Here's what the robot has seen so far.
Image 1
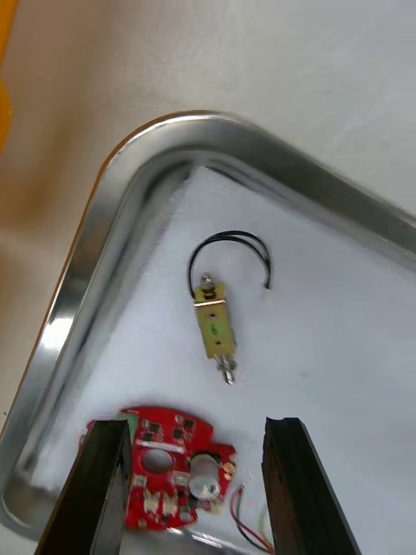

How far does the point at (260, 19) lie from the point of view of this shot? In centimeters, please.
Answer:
roughly 12 cm
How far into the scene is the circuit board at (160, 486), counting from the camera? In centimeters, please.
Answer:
roughly 20 cm
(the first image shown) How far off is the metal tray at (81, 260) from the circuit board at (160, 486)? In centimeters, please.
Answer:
roughly 15 cm
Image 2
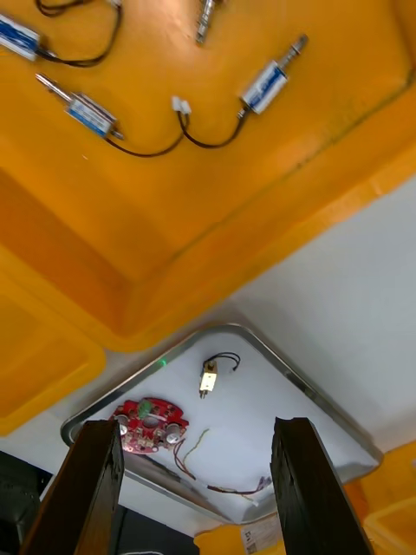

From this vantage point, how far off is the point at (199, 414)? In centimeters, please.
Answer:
roughly 40 cm
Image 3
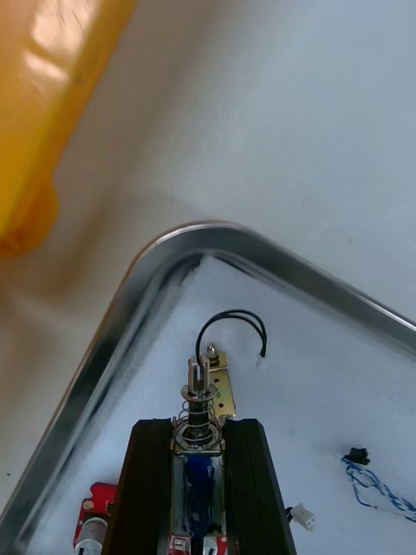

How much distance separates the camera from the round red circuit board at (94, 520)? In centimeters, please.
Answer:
roughly 20 cm
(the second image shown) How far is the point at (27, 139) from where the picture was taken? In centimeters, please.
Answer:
roughly 24 cm
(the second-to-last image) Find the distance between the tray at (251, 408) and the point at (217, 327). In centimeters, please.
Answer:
roughly 16 cm
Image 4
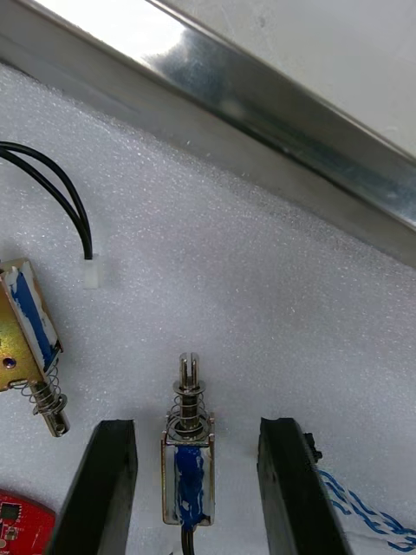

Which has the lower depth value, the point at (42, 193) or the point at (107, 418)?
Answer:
the point at (42, 193)
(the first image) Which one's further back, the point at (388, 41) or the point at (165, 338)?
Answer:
the point at (165, 338)
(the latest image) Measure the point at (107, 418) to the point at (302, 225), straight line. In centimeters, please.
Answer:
roughly 9 cm
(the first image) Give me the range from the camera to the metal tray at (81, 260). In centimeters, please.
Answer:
roughly 13 cm
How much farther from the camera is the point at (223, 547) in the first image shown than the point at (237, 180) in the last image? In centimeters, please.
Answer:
14 cm
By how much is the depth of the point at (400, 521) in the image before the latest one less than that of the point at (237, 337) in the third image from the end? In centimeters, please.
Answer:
13 cm
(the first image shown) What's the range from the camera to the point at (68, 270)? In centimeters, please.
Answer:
roughly 13 cm
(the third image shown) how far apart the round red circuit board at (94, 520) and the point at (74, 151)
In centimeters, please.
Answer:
roughly 21 cm
